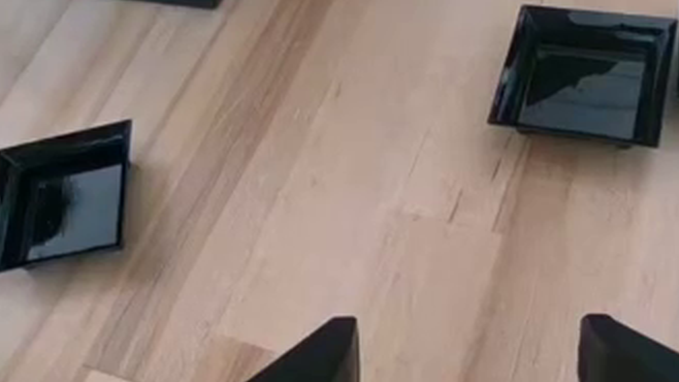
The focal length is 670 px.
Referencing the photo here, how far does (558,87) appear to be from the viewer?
0.263 meters

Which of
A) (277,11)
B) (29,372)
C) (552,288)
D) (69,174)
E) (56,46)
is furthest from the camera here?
(56,46)

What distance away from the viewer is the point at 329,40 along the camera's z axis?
31.6 centimetres

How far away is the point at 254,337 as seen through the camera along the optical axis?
24.6cm

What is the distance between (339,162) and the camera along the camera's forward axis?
27.8 cm

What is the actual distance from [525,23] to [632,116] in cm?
6.1

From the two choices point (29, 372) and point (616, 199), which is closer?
point (616, 199)

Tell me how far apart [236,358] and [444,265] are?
83 millimetres

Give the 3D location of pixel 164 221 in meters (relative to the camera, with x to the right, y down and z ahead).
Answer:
(-0.071, 0.013, 0.285)

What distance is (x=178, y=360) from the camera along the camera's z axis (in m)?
0.250

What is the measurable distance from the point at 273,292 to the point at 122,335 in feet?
0.198

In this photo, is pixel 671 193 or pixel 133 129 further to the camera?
pixel 133 129

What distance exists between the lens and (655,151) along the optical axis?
24.3 centimetres

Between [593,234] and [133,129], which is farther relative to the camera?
[133,129]

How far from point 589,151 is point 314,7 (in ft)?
0.498

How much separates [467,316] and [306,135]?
0.354 ft

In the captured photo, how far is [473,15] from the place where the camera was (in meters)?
0.302

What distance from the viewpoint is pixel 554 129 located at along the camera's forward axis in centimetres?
24.8

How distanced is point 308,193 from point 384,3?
4.16 inches

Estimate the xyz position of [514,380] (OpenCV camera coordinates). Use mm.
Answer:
(58, 63, 213)

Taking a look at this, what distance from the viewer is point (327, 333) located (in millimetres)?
98

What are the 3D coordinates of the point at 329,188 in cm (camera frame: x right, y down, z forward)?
(-0.3, 0.0, 27.2)

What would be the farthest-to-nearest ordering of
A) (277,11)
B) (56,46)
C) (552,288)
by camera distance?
1. (56,46)
2. (277,11)
3. (552,288)
